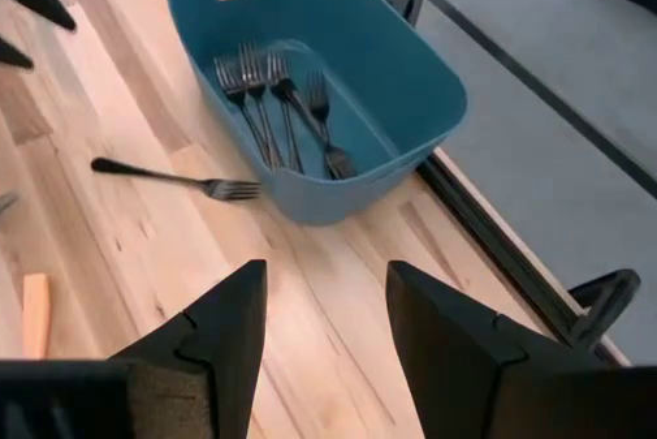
Next target the silver fork at <249, 60>: what gripper-frame move gets the fingertips there? 0.058 m left; 0.043 m up; 0.425 m forward.
Must the jaws be moved left so they line up with the thin dark fork at <225, 190>? Yes.
Follow the gripper's pointing line: does it get within 0.04 m of the light teal bin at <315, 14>? No.
Along the direction of approach, how far does the thin dark fork at <225, 190> lie ahead of the tips? 0.309 m.
Along the direction of approach, how far does the light teal bin lie ahead of the tips? 0.432 m.
